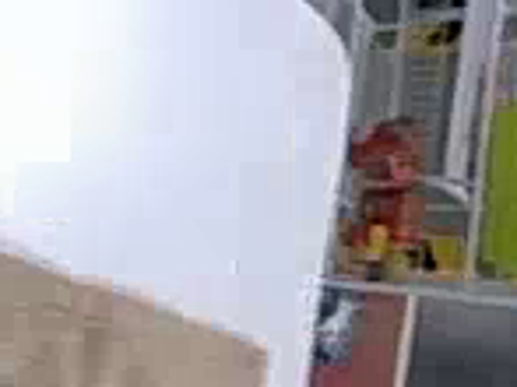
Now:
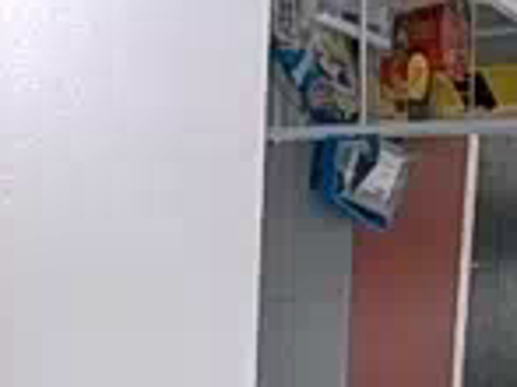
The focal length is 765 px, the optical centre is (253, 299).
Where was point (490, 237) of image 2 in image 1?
[421, 385]
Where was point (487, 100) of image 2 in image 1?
[431, 264]
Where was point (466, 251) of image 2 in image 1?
out of view
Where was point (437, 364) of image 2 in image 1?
out of view
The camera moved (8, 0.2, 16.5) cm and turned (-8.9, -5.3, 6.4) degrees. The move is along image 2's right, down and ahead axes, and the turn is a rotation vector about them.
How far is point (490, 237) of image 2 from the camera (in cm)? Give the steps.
In image 1: (421, 385)
Lens distortion: small
With the camera's turn undone = (421, 385) rotated by (8.9, 5.3, -6.4) degrees = (498, 243)
Shift in x = 498 - 490 = 8 px, too small to triangulate
Depth by eye ≈ 313.0 cm
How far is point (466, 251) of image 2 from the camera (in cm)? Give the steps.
In image 1: out of view, so can't triangulate
Depth by eye ≈ 292.4 cm
